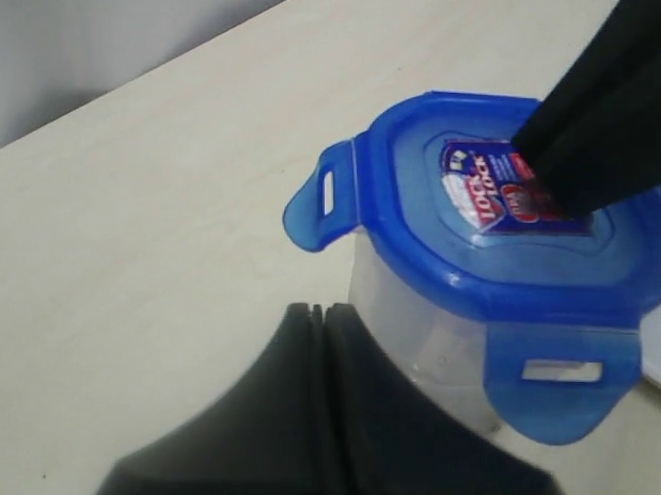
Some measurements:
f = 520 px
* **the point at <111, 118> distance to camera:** 41.8 centimetres
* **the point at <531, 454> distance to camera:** 27.8 centimetres
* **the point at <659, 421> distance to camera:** 29.5 centimetres
